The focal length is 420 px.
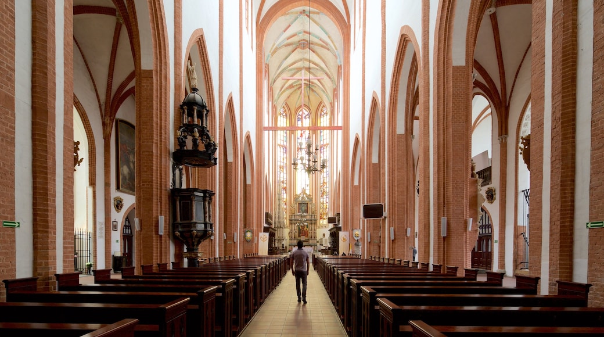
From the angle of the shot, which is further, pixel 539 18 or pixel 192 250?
pixel 192 250

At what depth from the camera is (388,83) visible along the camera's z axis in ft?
48.6

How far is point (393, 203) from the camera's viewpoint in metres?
14.1

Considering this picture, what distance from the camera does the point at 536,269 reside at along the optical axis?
556cm

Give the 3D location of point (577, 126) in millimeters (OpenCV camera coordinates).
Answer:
(3262, -491, 4988)

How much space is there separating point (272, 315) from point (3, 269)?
462cm

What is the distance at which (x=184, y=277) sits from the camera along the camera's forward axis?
6.07 metres

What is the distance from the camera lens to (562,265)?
4965mm

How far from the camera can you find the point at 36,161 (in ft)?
16.3

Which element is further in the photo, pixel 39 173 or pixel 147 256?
pixel 147 256

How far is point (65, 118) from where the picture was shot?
5.54 metres

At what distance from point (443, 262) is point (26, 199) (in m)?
7.84

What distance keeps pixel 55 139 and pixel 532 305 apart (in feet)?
18.8

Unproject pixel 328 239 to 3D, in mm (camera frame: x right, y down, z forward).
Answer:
(2420, 6515, 38594)

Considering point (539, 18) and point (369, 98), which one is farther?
point (369, 98)

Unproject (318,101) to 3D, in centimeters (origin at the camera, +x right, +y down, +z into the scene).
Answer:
(181, -728, 4612)

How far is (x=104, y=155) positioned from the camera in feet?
53.9

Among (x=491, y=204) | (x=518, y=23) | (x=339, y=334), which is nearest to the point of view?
(x=339, y=334)

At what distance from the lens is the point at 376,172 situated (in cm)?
1872

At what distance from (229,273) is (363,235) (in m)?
14.1

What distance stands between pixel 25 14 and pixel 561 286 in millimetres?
6970

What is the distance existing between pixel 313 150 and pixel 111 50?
3095 cm

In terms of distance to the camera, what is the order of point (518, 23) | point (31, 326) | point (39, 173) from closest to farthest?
point (31, 326) < point (39, 173) < point (518, 23)
